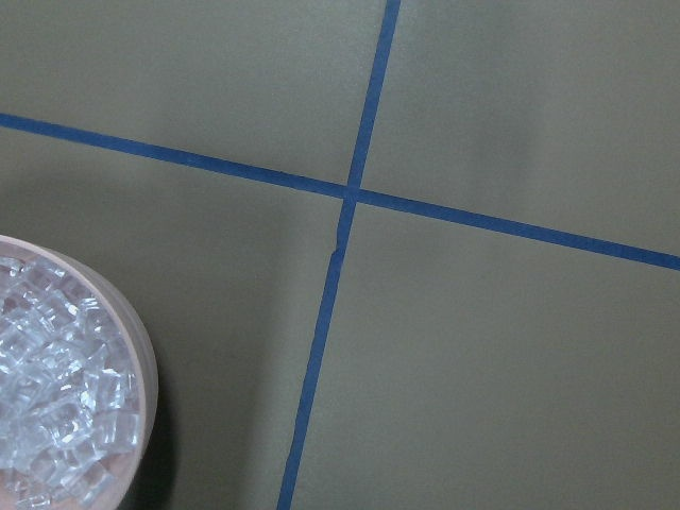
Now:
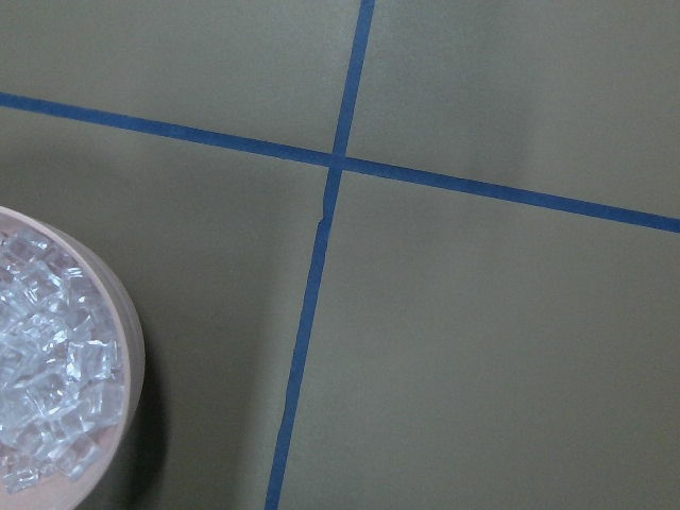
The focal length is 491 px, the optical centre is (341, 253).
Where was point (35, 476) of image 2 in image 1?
[47, 502]
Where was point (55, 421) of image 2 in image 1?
[69, 450]
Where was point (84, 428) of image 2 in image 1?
[96, 456]
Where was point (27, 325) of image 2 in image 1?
[43, 354]
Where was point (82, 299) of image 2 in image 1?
[98, 329]
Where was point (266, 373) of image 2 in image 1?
[275, 401]
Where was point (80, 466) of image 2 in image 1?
[91, 493]
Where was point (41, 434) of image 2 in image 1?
[55, 461]
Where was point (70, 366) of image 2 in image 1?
[85, 394]
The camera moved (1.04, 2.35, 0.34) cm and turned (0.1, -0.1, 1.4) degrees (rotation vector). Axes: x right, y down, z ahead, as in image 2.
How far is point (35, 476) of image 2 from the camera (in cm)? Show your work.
In image 1: (47, 502)
Lens distortion: small
With the camera's turn undone = (47, 502) rotated by (-0.1, 0.1, -1.4) degrees = (54, 510)
Shift in y = 510 - 476 = 34 px
Pixels from centre = 510 - 253 = 257 px
Depth = (focal length · move down - pixels from centre · move ahead) / shift = (491 · 2.35 - 257 · 0.34) / 34 = (1153.85 - 87.38) / 34 = 1066.47 / 34 = 31.4 cm
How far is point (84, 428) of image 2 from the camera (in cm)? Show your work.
In image 1: (96, 456)
Lens distortion: small
With the camera's turn undone = (96, 456) rotated by (-0.1, 0.1, -1.4) degrees = (102, 463)
Shift in y = 463 - 428 = 35 px
Pixels from centre = 463 - 253 = 210 px
Depth = (focal length · move down - pixels from centre · move ahead) / shift = (491 · 2.35 - 210 · 0.34) / 35 = (1153.85 - 71.4) / 35 = 1082.45 / 35 = 30.9 cm
